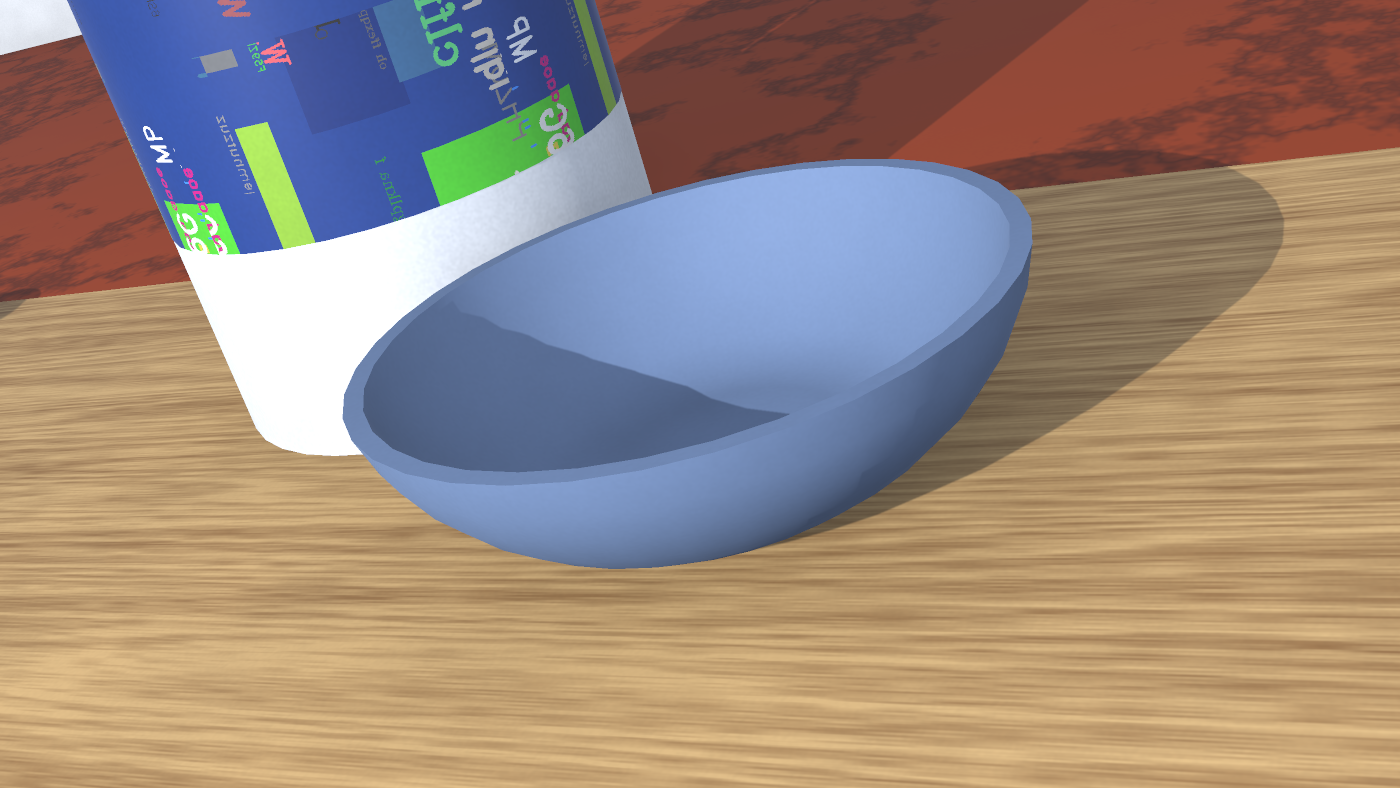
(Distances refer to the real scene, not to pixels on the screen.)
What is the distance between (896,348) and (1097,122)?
0.383 feet

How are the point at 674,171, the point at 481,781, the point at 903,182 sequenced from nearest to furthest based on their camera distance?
the point at 481,781 < the point at 903,182 < the point at 674,171

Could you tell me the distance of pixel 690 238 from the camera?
27.2cm

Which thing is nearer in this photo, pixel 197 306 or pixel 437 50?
pixel 437 50

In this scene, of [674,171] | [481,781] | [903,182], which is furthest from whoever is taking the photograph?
[674,171]

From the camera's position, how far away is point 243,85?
25.4 centimetres

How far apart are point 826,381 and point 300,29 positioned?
9.9 centimetres

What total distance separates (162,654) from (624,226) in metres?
0.10

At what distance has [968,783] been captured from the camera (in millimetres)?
167

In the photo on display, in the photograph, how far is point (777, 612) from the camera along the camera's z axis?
0.20m

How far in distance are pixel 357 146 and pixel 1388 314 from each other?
0.16m

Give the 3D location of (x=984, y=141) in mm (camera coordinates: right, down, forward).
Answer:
(62, -55, 347)

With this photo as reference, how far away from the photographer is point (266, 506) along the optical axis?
0.28m

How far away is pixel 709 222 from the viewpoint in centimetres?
27.2

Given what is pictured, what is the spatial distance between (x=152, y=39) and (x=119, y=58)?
0.037ft

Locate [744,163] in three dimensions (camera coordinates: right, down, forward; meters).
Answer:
(0.011, -0.054, 0.379)

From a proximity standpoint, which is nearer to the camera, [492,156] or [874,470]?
[874,470]

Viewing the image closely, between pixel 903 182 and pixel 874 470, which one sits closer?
pixel 874 470

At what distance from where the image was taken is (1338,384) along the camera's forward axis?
217mm

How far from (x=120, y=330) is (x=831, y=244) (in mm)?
205

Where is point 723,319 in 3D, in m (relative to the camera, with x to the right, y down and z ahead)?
(0.004, -0.013, 0.269)

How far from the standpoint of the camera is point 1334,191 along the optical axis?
27.3cm

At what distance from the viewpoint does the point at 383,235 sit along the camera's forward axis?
0.867 ft
